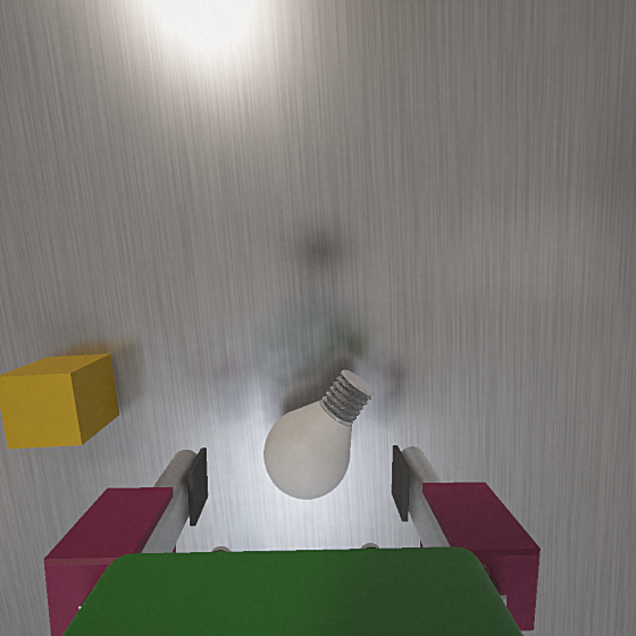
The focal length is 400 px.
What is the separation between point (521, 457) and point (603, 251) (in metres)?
0.102

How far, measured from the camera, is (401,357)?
18.3cm

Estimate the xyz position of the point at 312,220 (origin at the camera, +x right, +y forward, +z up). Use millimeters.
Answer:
(-2, 173, 43)

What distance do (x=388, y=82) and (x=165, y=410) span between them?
176 millimetres

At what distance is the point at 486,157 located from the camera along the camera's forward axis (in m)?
0.168

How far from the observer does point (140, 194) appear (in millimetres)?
172

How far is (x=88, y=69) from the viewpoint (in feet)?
0.537

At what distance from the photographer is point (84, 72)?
0.538ft

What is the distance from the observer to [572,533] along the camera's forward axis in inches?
7.76

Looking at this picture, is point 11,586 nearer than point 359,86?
No

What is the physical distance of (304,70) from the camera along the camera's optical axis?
0.163 meters

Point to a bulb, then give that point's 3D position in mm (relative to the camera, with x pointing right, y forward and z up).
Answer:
(316, 441), at (-1, 155, -48)

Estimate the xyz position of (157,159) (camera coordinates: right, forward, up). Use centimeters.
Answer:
(-6.9, 16.9, 6.8)

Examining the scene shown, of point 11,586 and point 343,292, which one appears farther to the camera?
point 11,586

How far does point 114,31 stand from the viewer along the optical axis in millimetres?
161

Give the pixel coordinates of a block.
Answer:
(58, 401)

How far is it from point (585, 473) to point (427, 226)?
0.142 metres

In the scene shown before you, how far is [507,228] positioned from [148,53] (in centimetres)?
16.8
